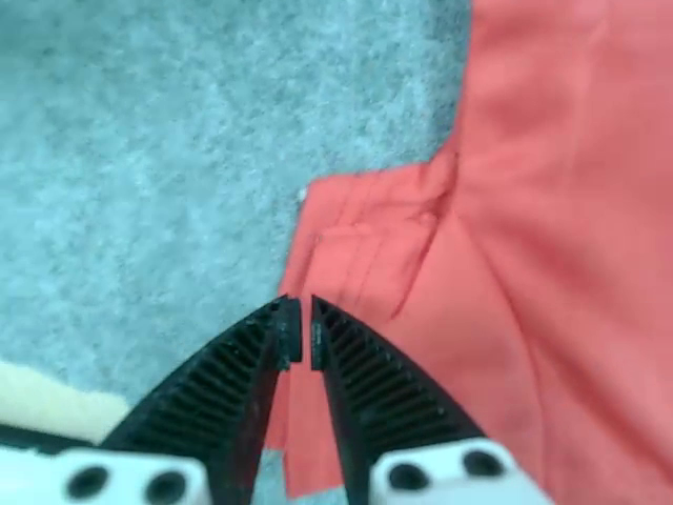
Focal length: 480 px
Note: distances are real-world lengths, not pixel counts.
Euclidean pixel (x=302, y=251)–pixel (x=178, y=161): 0.045 meters
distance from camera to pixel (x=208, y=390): 0.096 meters
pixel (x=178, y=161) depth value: 0.140 meters
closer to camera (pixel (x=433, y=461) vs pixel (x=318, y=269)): Pixel (x=433, y=461)
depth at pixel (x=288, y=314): 0.126 meters
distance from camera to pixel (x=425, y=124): 0.135 meters
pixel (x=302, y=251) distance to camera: 0.145 meters
